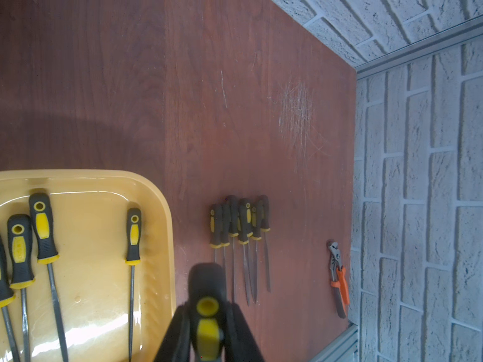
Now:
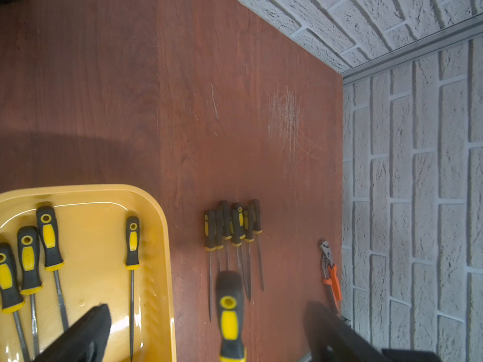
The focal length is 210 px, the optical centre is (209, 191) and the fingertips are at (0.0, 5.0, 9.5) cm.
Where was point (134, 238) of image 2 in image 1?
[135, 232]
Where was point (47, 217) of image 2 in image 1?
[41, 205]
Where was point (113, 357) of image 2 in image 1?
[110, 358]
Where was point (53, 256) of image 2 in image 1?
[47, 248]
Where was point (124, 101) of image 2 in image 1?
[128, 84]
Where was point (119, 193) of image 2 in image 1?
[121, 182]
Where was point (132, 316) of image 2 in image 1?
[132, 315]
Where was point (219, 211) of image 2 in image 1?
[226, 206]
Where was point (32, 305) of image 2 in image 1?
[23, 300]
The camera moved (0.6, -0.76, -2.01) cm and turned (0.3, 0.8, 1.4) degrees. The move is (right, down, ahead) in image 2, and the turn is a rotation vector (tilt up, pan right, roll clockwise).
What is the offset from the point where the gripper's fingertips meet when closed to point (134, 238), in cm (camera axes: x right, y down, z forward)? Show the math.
Same point in image 1: (135, 232)
Lens distortion: small
Corrected for the turn = (135, 232) rotated by (-0.3, -0.8, -1.4) degrees = (133, 235)
Disparity in y = 235 - 238 = -3 px, too small to triangulate
Depth ≈ 25.9 cm
Right of the camera ≈ -9.3 cm
Down from the camera ≈ 5.5 cm
Offset = (right, down, depth) - fingertips = (-9.3, 5.5, 25.9) - (0.0, 5.0, 9.5) = (-9.3, 0.5, 16.4) cm
Would closing now pinch that exact spot? no
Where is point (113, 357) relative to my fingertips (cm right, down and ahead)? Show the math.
Same point in image 1: (110, 358)
Lens distortion: small
Corrected for the turn = (110, 358) rotated by (-0.3, -0.8, -1.4) degrees = (110, 363)
Disparity in y = 363 - 357 = 6 px, too small to triangulate
Depth ≈ 25.8 cm
Right of the camera ≈ -11.9 cm
Down from the camera ≈ 19.3 cm
Offset = (right, down, depth) - fingertips = (-11.9, 19.3, 25.8) - (0.0, 5.0, 9.5) = (-11.9, 14.3, 16.3) cm
Would closing now pinch that exact spot? no
